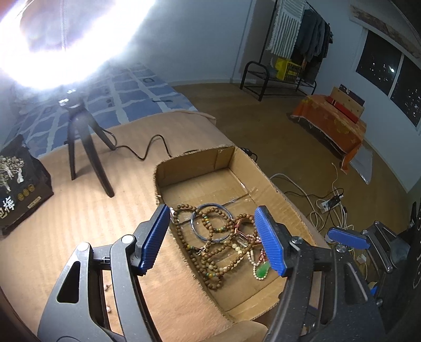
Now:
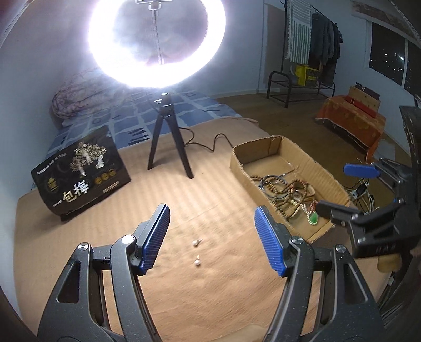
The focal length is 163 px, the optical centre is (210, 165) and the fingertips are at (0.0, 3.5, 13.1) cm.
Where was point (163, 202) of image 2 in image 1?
[77, 228]
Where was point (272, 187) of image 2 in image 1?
[208, 224]
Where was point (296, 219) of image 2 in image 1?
[236, 272]
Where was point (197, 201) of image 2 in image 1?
[111, 232]
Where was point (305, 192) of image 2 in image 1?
[254, 239]
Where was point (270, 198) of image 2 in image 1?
[202, 240]
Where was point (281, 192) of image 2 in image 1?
[222, 231]
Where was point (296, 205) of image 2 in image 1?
[239, 253]
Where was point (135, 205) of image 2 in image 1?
[53, 227]
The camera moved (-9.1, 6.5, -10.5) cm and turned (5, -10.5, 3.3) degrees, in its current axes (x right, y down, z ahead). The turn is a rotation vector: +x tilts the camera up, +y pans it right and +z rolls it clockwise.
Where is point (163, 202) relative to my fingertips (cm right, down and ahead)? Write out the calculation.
Match in image 1: (77, 228)
Lens distortion: too large to triangulate
Depth: about 33.5 cm
Right of the camera: about -10.2 cm
Down from the camera: about 7.8 cm
From the fingertips = (right, down, depth) - fingertips = (-10.2, 7.8, 33.5) - (0.0, 3.5, 13.1) = (-10.2, 4.3, 20.4) cm
Would closing now pinch that exact spot? no
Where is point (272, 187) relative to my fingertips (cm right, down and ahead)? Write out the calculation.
Match in image 1: (208, 224)
Lens distortion: small
With the camera's turn undone = (208, 224) rotated by (-5, 10.5, -3.3) degrees = (243, 241)
Parallax in y = 241 - 187 = 54 px
Pixels from centre = 241 - 165 = 76 px
Depth = (focal length * move down - pixels from centre * move ahead) / parallax = (163 * 6.5 - 76 * (-10.5)) / 54 = (1059.5 - (-798)) / 54 = 1857.5 / 54 = 34.4 cm
Right of the camera: about 13.9 cm
Down from the camera: about 4.8 cm
From the fingertips = (right, down, depth) - fingertips = (13.9, 4.8, 34.4) - (0.0, 3.5, 13.1) = (13.9, 1.3, 21.3) cm
Would closing now pinch that exact spot? no
